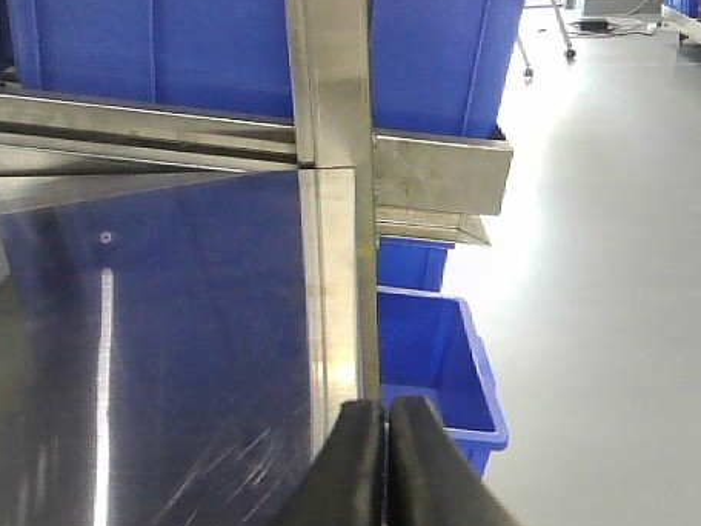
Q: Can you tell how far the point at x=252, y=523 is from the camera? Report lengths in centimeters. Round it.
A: In this image, the depth of the point at x=252, y=523 is roughly 30 cm.
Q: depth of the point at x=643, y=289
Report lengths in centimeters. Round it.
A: The point at x=643, y=289 sits 192 cm from the camera.
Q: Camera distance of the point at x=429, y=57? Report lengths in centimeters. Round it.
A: The camera sees the point at x=429, y=57 at a depth of 69 cm.
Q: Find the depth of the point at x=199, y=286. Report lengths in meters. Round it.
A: The camera is separated from the point at x=199, y=286 by 0.47 m.
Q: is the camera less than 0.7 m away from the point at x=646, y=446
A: no
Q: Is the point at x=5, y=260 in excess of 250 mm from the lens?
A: yes
